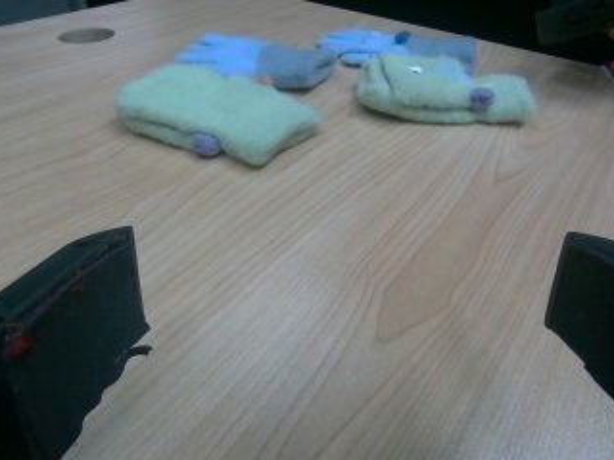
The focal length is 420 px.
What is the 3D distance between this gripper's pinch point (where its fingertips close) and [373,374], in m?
0.05

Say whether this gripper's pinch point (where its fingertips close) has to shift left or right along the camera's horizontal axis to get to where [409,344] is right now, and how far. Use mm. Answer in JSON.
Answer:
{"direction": "right", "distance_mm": 27}

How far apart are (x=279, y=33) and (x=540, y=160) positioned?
28.1 cm

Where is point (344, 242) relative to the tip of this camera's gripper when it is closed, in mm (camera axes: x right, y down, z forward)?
(7, -2, 71)

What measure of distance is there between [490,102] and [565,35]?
95 mm

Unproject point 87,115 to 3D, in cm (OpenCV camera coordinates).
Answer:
(-14.3, -7.4, 27.0)

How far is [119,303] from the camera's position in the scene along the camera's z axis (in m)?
0.08

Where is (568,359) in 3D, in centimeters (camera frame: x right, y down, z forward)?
(9.1, 4.5, 14.3)

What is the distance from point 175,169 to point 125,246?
0.15 meters

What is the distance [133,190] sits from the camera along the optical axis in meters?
0.21

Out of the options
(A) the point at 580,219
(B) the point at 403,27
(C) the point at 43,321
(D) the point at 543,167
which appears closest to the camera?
(C) the point at 43,321

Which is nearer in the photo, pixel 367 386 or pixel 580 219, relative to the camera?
pixel 367 386

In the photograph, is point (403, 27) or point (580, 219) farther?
point (403, 27)

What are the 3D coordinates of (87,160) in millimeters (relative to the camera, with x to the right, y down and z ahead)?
(-121, -39, 229)

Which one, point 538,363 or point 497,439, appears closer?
point 497,439

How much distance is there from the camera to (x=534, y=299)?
6.45 inches

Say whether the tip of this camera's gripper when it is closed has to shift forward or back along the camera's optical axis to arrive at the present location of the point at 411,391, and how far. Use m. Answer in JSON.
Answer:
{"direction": "forward", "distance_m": 0.019}

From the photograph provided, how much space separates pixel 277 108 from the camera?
9.58 inches

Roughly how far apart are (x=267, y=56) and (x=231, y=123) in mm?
120

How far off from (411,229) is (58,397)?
0.16 m

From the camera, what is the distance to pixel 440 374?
0.14 metres

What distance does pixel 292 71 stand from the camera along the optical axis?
0.29 meters

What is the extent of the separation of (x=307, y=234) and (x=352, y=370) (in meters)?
0.07

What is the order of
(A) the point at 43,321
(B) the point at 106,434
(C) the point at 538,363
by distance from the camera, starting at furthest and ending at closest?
(C) the point at 538,363 > (B) the point at 106,434 > (A) the point at 43,321

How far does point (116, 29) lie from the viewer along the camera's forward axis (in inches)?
16.14

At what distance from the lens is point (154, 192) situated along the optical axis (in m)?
0.21

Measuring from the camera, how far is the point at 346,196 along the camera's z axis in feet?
0.69
